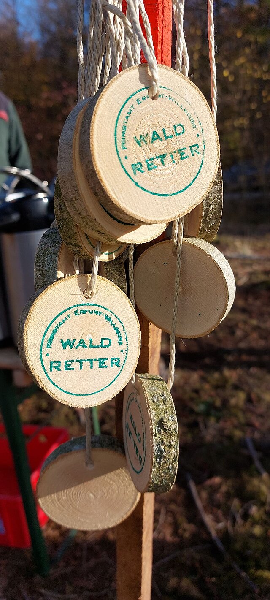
From the image, the width of the round wood slice located at [147, 147] is estimated at seven centimetres.
From the viewpoint of this photo, the round wood slice located at [147, 147] is twenty-two centimetres away.
